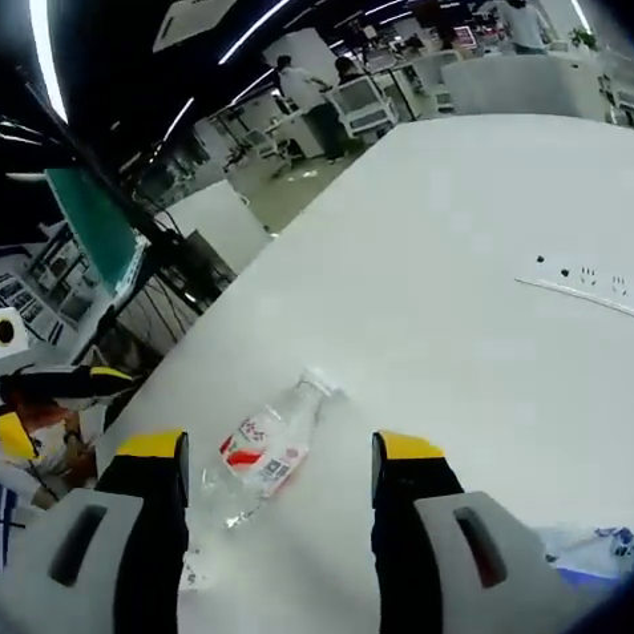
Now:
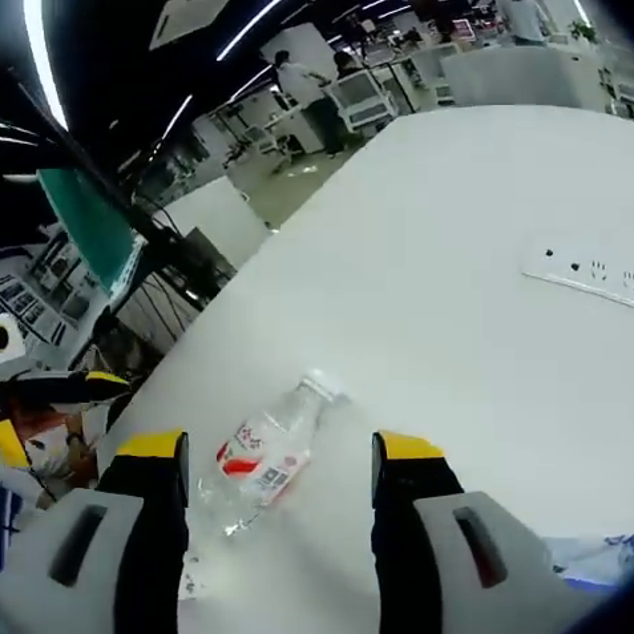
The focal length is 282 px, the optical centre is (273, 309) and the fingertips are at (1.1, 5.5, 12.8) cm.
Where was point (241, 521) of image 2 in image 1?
[242, 513]
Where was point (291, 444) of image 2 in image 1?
[292, 438]
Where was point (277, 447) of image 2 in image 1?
[279, 440]
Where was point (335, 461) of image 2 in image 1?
[334, 456]
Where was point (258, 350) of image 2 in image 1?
[259, 349]
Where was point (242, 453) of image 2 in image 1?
[246, 445]
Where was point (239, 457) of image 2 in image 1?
[243, 449]
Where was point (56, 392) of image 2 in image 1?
[60, 387]
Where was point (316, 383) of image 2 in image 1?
[316, 380]
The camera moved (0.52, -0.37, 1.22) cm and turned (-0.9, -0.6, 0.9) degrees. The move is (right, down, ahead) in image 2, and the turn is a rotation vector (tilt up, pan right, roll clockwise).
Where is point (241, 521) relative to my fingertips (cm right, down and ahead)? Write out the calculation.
In image 1: (242, 513)
Lens distortion: too large to triangulate
Depth ~ 19.0 cm
Right of the camera ~ -2.8 cm
Down from the camera ~ 18.3 cm
Offset = (right, down, depth) - fingertips = (-2.8, 18.3, 19.0) - (1.1, 5.5, 12.8) = (-3.9, 12.8, 6.2) cm
Between the fingers? no
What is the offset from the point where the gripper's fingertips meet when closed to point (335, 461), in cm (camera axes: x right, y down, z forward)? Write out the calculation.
In image 1: (334, 456)
Lens distortion: too large to triangulate
Depth ~ 19.4 cm
Right of the camera ~ 4.9 cm
Down from the camera ~ 12.0 cm
Offset = (right, down, depth) - fingertips = (4.9, 12.0, 19.4) - (1.1, 5.5, 12.8) = (3.8, 6.5, 6.6) cm
Between the fingers? no
